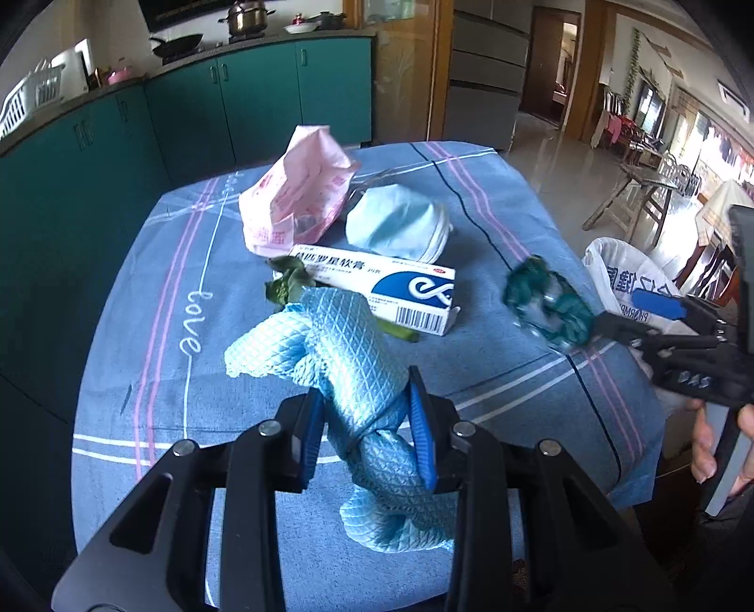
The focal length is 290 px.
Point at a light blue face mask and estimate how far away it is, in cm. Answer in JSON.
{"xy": [394, 221], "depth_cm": 20.2}
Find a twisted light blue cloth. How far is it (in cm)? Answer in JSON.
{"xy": [325, 342], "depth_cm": 11.0}
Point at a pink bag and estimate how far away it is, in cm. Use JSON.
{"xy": [297, 200], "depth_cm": 24.9}
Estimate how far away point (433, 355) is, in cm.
19.5
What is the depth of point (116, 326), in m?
0.207
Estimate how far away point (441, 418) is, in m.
0.085
